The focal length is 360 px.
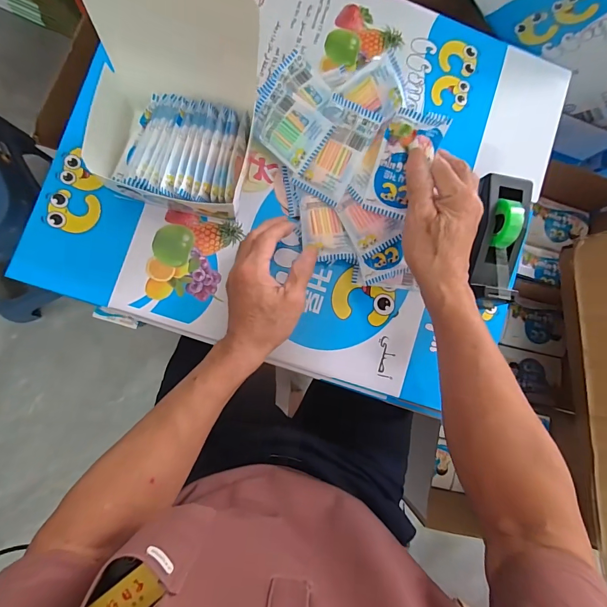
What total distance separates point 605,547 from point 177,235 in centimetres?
70.0

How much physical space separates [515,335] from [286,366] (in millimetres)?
538

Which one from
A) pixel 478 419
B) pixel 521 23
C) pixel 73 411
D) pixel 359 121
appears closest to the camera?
pixel 478 419

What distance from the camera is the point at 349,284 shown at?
1.493 feet

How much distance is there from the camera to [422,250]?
340mm

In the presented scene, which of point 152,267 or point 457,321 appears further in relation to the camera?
point 152,267

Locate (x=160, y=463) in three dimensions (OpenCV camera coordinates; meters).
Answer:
(-0.128, 0.143, 0.320)

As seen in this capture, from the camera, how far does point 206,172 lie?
37.7cm

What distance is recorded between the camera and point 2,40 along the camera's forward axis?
3.364 feet

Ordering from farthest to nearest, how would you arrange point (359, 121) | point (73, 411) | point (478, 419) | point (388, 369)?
1. point (73, 411)
2. point (388, 369)
3. point (359, 121)
4. point (478, 419)

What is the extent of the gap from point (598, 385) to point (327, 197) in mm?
444

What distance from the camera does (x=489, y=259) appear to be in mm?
420

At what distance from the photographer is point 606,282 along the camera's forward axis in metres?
0.48

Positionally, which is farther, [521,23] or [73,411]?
[73,411]

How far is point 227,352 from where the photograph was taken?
354 mm

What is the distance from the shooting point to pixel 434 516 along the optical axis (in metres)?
0.58

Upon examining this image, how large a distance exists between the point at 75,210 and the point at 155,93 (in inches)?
6.17

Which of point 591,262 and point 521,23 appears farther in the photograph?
point 521,23

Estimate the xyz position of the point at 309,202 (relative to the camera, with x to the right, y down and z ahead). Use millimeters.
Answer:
(7, -119, 428)

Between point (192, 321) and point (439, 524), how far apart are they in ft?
1.67

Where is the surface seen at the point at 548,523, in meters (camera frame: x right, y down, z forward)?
(0.192, 0.173, 0.282)

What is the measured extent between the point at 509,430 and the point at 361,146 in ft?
1.03

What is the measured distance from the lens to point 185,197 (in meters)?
0.38
